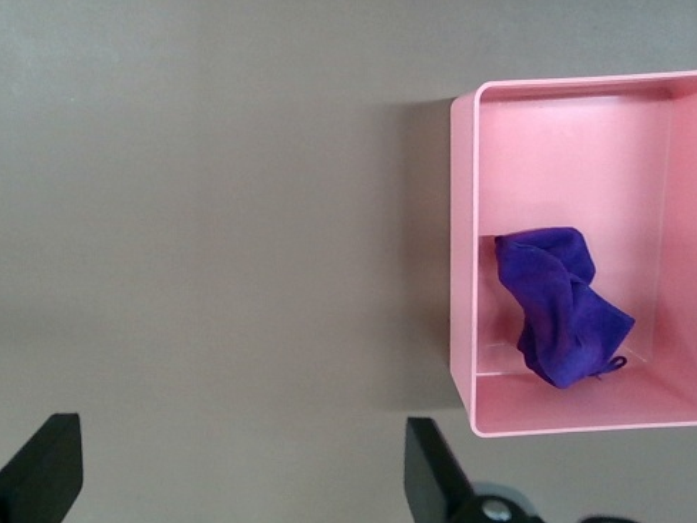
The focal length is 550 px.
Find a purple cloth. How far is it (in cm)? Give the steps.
Location: (572, 337)
Edge pixels: (547, 228), (586, 375)
Size in pixels = sqrt((586 - 547)^2 + (375 - 228)^2) = 152 px
Real size: about 14.7 cm
Depth = focal length * real size / size in pixels = 550 * 14.7 / 152 = 53.2 cm
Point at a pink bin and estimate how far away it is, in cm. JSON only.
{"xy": [626, 158], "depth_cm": 55.8}
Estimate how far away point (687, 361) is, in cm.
55.8
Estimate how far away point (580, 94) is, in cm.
54.3
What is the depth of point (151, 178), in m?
0.560
